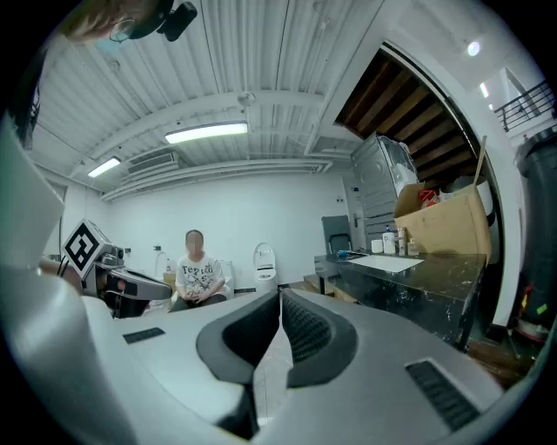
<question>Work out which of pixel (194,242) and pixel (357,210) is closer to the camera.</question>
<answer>Depth-wise, of pixel (194,242) and pixel (357,210), the nearer is pixel (194,242).</answer>
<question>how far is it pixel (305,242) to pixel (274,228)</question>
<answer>Pixel (305,242) and pixel (274,228) sit about 0.75 meters from each other.</answer>
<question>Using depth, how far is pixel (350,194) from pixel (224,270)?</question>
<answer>The Euclidean distance from pixel (350,194) to pixel (224,270) measures 3.45 meters.</answer>
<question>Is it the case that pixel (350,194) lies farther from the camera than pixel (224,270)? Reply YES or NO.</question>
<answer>YES</answer>
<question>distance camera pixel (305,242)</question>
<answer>From the viewpoint of this photo, pixel (305,242) is 2.83 meters away.</answer>
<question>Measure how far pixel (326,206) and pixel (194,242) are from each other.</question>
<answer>A string stretched from pixel (326,206) to pixel (194,242) would measure 2.74 meters.</answer>
